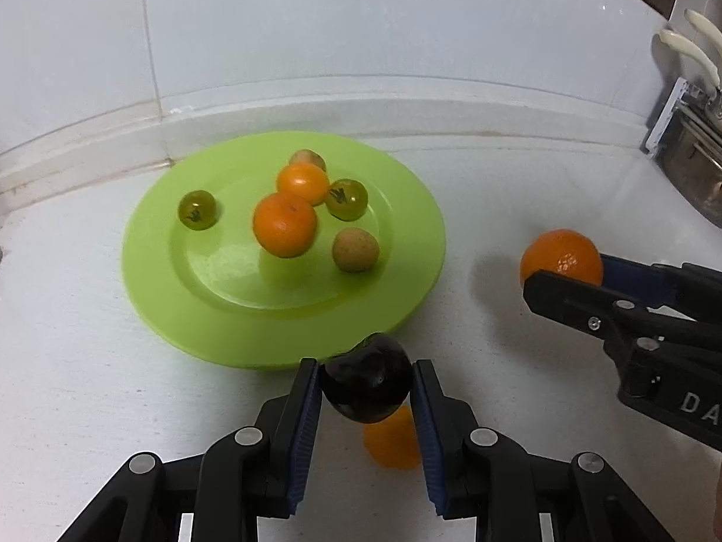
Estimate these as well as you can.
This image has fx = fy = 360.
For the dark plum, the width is 29 millimetres.
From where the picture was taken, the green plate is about 204 millimetres away.
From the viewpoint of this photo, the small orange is 146 millimetres away.
